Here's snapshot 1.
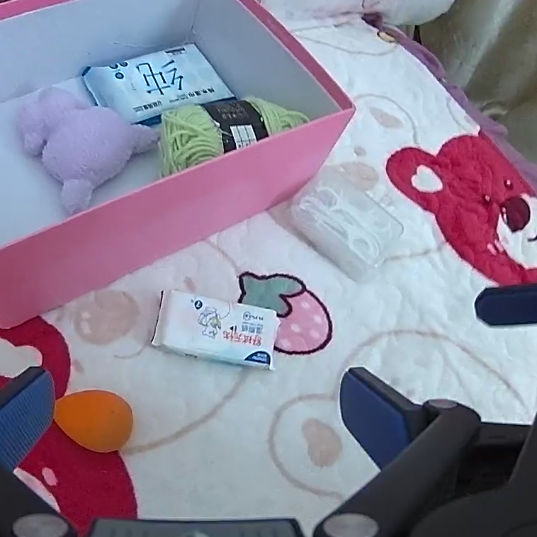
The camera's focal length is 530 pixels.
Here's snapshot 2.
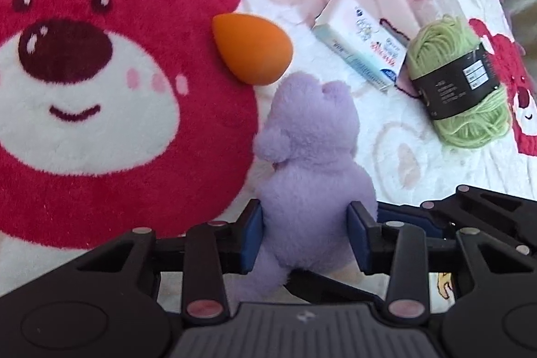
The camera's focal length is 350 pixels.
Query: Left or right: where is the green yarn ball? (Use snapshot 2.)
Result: Right.
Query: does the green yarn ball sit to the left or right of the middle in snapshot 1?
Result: Left.
